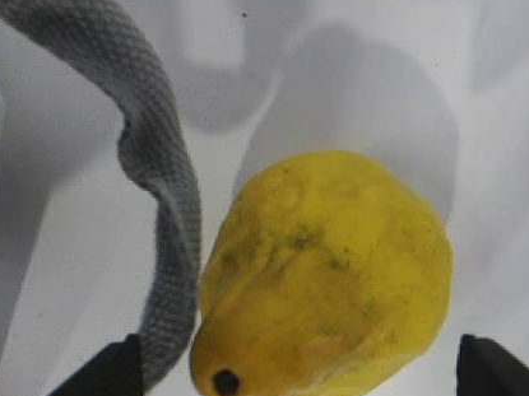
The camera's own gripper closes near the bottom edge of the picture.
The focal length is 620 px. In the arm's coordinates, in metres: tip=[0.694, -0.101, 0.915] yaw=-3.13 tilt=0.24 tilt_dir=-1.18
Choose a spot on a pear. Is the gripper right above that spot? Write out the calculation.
Pear: pixel (324, 287)
Spot straight below the gripper: (302, 337)
Gap right in the picture ≈ 0.004 m
Gap up in the picture ≈ 0.009 m
Picture right, in the arm's axes = (cos(yaw), sin(yaw)) = (cos(-3.13), sin(-3.13)) = (-1.000, -0.012)
Picture up, in the arm's axes = (-sin(yaw), cos(yaw)) = (0.012, -1.000)
Move = gap right · picture right + gap up · picture up = 0.004 · (-1.000, -0.012) + 0.009 · (0.012, -1.000) = (-0.004, -0.009) m
New position = tip + move = (0.694, -0.101) + (-0.004, -0.009) = (0.690, -0.110) m
Length of the move = √((-0.004)² + (-0.009)²) = 0.010 m
Lined up (within 0.02 m)? 0.010 < 0.02, so yes
